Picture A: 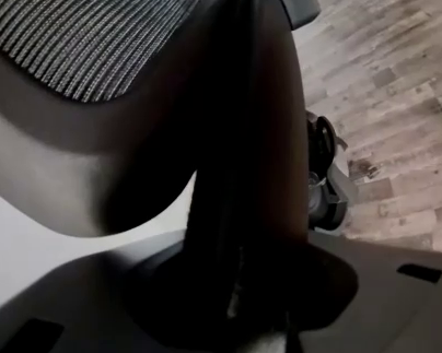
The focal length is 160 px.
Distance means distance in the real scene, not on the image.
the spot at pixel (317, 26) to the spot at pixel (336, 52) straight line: 430 millimetres
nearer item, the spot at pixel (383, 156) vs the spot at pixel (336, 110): The spot at pixel (383, 156)
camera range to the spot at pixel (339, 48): 777 millimetres
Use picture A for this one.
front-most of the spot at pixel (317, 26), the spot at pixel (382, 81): The spot at pixel (382, 81)
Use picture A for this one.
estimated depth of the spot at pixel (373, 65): 602 millimetres
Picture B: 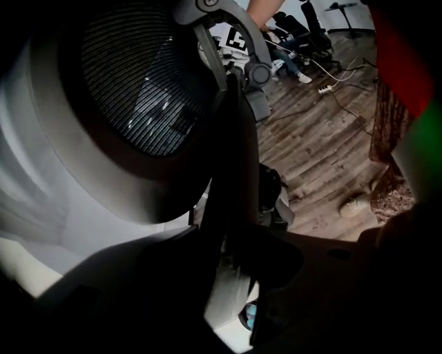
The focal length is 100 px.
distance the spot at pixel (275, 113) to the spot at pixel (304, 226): 1547 millimetres
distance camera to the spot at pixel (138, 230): 1250 millimetres
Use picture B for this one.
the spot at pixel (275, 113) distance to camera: 1357 millimetres
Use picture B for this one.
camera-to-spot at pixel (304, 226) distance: 656 millimetres
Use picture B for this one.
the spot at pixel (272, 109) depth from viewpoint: 1435 millimetres
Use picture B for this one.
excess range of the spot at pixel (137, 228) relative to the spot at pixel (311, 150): 440 millimetres
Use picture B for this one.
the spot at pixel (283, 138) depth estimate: 1119 millimetres
